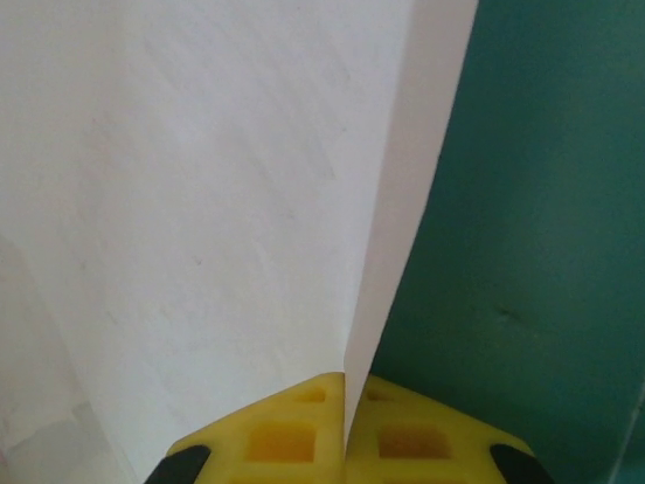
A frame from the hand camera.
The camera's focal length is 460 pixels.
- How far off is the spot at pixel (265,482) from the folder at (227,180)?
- About 6.7 cm.
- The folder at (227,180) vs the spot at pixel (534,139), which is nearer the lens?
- The spot at pixel (534,139).
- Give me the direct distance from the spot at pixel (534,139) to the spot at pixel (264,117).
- About 5.6 cm.
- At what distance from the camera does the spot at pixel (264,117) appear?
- About 9.8 cm.
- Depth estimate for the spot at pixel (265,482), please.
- About 5.9 cm.
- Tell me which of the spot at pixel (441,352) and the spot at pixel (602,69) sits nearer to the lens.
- The spot at pixel (602,69).
